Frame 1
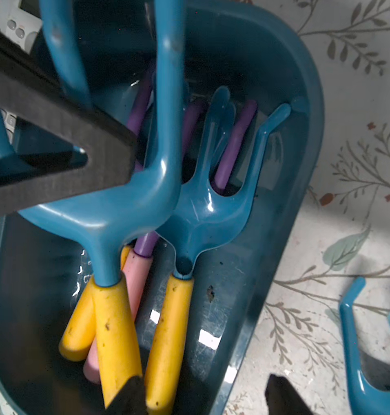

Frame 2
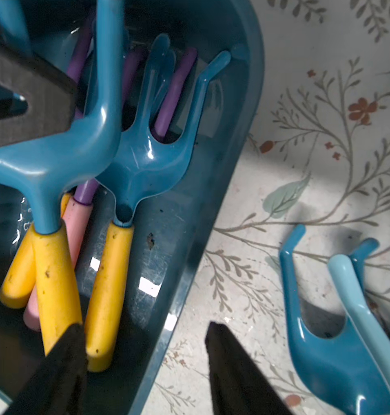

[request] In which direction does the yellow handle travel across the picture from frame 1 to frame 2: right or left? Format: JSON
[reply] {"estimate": "left"}
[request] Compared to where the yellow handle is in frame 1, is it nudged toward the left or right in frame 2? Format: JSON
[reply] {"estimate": "left"}
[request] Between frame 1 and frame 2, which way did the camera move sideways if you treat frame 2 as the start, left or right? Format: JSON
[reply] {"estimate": "left"}
